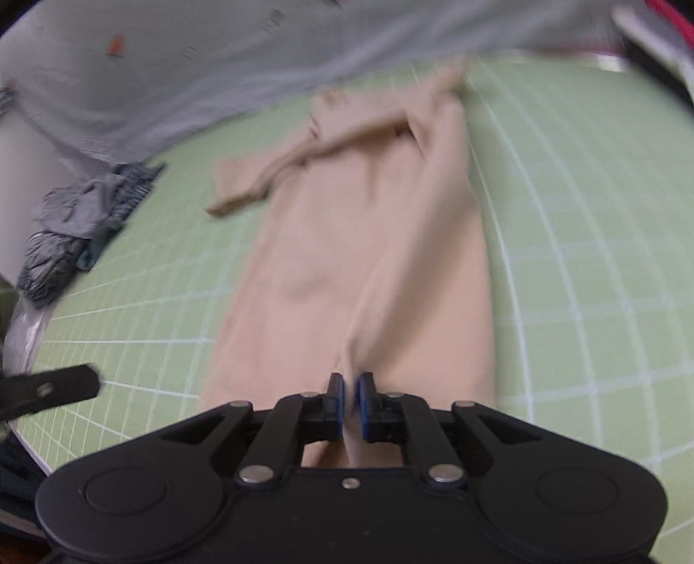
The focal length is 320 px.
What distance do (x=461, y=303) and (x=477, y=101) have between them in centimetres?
30.6

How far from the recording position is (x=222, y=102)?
542mm

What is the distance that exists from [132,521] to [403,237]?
16.9cm

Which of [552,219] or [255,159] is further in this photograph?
[255,159]

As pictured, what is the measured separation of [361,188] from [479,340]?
166mm

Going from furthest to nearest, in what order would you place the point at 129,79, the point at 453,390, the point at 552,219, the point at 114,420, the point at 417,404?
the point at 129,79 > the point at 114,420 > the point at 552,219 > the point at 453,390 > the point at 417,404

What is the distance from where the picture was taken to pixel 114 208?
45.9 cm

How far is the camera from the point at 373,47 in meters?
0.434

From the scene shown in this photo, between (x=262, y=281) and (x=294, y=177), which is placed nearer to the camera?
(x=262, y=281)

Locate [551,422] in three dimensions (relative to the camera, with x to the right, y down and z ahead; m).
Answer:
(0.102, 0.062, 0.138)

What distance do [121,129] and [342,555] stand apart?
941 mm

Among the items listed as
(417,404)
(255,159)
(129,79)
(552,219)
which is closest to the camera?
(417,404)

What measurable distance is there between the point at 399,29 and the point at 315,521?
2.054 feet

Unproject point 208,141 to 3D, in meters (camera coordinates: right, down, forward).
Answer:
(-0.278, -0.307, 0.519)

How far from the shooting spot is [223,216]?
1.095 feet

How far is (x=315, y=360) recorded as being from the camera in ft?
0.567

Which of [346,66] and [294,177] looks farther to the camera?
[346,66]

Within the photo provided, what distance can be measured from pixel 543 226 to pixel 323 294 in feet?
0.540

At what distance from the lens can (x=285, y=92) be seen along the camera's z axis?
0.503 meters

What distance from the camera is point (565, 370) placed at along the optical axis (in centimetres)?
14.9

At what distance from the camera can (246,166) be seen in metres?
0.384

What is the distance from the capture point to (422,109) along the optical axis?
27.2cm

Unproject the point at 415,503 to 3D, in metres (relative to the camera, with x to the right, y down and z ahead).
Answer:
(0.011, 0.035, 0.048)
